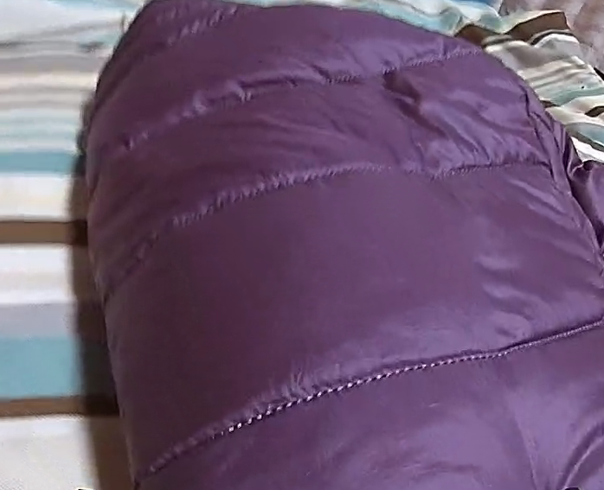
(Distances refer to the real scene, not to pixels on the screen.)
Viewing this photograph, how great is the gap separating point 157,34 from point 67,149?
81 millimetres

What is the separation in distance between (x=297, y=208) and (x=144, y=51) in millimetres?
131

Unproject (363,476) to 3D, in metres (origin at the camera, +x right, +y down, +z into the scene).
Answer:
(0.011, 0.043, 0.092)

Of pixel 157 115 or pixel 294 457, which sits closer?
pixel 294 457

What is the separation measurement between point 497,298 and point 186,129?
0.107 m

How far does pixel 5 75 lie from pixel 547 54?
0.874m

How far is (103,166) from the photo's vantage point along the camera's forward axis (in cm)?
18.7

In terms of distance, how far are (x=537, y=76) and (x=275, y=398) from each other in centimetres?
92.8

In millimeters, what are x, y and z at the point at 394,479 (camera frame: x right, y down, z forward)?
(17, 44, 92)

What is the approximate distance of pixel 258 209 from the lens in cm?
13.3

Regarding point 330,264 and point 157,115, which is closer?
point 330,264

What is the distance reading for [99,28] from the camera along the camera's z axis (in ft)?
1.383

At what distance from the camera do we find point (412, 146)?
0.157m

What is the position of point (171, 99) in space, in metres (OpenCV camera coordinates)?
(-0.045, -0.052, 0.179)

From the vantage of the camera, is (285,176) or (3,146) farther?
(3,146)

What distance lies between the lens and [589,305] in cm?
13.2

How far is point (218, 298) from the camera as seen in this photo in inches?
4.76

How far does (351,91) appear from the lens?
17.0 cm

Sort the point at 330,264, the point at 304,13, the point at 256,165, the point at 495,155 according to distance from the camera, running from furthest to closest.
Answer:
the point at 304,13 > the point at 495,155 > the point at 256,165 > the point at 330,264

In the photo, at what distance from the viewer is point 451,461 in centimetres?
9.6

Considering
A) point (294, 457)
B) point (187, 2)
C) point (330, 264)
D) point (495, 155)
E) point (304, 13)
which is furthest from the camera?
point (187, 2)

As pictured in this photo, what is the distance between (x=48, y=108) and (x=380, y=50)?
0.195m

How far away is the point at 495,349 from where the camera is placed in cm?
11.5
